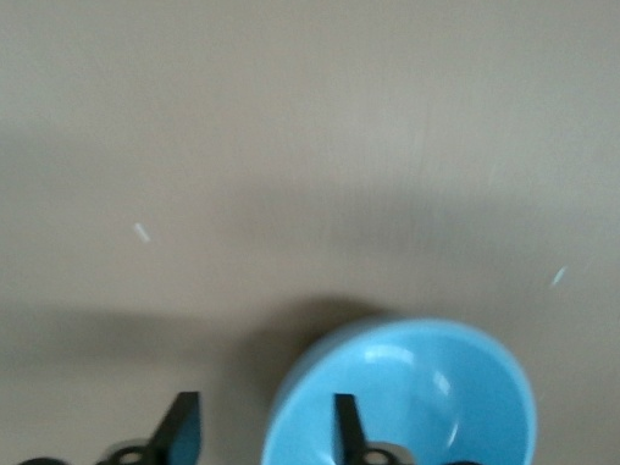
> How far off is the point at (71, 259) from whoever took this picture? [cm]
20.7
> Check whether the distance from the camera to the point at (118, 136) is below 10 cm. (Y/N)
N.
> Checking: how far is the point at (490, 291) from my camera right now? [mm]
257
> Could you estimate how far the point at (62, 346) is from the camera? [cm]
21.2
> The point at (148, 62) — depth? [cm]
20.2
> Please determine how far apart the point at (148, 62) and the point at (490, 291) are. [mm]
203
